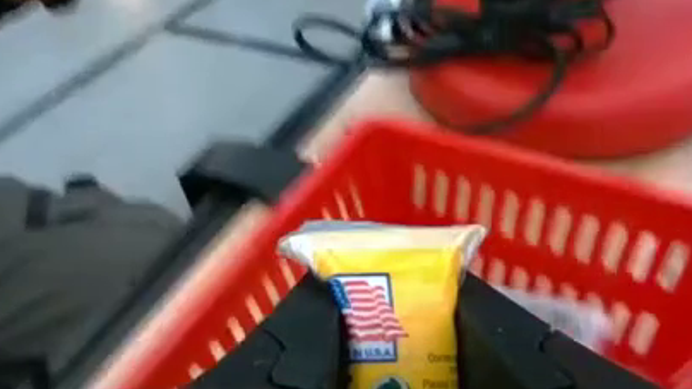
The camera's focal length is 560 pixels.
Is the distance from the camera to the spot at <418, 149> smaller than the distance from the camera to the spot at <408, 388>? No.
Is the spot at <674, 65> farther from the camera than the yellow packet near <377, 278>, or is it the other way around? The spot at <674, 65>.
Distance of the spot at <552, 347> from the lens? 7.1 cm.
